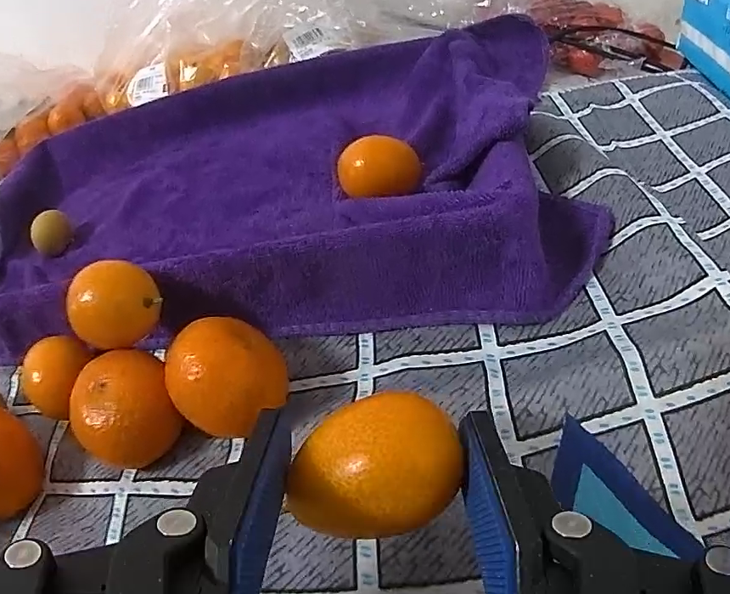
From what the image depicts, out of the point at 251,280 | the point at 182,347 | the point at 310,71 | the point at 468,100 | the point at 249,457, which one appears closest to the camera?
the point at 249,457

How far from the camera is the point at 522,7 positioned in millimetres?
323

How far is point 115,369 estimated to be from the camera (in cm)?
15.6

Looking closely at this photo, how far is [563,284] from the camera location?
0.582 ft

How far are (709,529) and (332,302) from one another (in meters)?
0.140

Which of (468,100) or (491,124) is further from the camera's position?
(468,100)

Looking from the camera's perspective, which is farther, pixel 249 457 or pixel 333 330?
pixel 333 330

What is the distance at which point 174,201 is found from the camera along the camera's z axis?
0.283m

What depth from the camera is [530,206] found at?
0.165 m

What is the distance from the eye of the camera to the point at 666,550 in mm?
105

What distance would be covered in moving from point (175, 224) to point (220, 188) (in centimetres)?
3.5

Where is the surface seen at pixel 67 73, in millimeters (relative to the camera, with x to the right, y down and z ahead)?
(-312, -232, 447)

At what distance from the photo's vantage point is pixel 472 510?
3.86 inches

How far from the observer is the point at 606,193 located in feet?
0.655

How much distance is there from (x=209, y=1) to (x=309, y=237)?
347 millimetres

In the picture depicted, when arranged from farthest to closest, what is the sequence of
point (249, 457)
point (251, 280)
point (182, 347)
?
point (251, 280) > point (182, 347) > point (249, 457)

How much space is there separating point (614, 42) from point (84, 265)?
373 mm

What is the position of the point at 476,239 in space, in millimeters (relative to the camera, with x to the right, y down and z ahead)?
(36, -18, 164)

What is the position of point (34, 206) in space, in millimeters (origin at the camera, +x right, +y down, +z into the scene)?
(-235, -63, 314)

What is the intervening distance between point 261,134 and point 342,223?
0.448 feet

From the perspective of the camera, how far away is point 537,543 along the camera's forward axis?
7.2cm

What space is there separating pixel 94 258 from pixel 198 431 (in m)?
0.146

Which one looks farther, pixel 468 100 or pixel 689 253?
pixel 468 100
